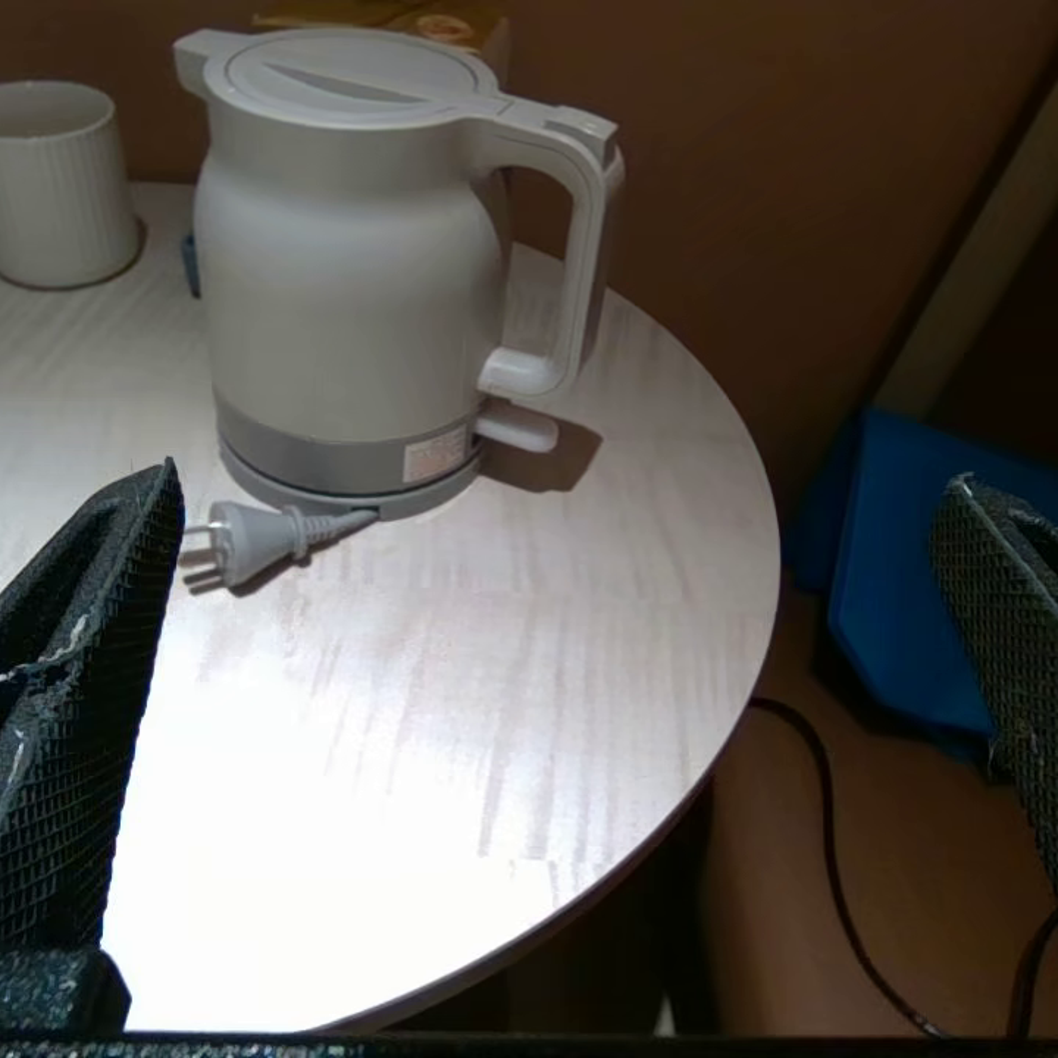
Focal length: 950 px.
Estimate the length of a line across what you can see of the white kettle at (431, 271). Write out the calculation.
True size ≈ 16.9 cm
Edge pixels: (200, 275), (603, 269)
Apparent size = √((603 - 200)² + (275 - 269)²) = 403 px
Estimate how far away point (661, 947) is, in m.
0.808
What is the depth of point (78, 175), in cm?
54.7
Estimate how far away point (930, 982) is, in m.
0.618
